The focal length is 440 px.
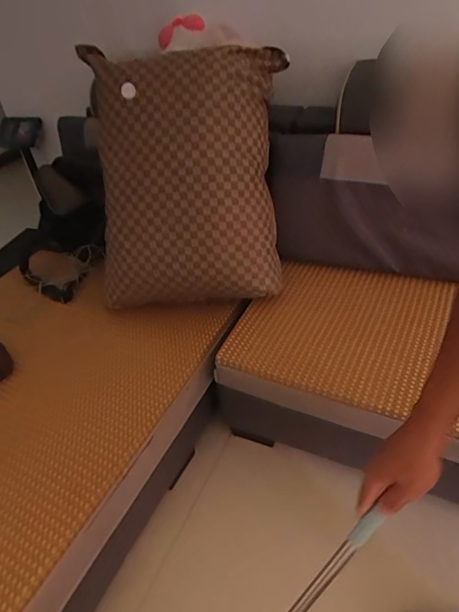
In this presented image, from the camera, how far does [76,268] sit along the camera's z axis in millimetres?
1584

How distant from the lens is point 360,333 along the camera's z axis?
1.198 meters

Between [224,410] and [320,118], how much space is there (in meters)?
1.078

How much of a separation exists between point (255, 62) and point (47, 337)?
986 millimetres

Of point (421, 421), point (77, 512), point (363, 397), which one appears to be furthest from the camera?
point (363, 397)

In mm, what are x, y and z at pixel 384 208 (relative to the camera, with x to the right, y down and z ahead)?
(455, -288, 1281)

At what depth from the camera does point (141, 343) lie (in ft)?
4.148

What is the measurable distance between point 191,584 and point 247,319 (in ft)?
2.344

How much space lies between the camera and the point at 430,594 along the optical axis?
1.049 metres

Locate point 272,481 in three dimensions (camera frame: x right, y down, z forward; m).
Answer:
(0.130, 0.532, 1.320)

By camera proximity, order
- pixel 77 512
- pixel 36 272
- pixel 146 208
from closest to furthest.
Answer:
1. pixel 77 512
2. pixel 146 208
3. pixel 36 272

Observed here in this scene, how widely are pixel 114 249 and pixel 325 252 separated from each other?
64.6cm

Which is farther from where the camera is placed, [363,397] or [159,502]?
[159,502]

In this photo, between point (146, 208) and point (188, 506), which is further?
point (188, 506)

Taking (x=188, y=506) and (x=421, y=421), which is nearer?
(x=421, y=421)

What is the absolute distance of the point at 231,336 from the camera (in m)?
1.213

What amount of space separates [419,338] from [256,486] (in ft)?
2.130

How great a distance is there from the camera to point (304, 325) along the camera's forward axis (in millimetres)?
1243

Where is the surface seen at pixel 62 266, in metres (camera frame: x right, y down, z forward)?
(-0.606, -0.142, 1.579)

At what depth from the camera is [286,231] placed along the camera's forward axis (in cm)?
135.6

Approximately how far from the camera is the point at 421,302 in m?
1.235

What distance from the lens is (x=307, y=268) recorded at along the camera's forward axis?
1.388 m

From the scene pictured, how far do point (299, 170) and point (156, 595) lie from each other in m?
1.225
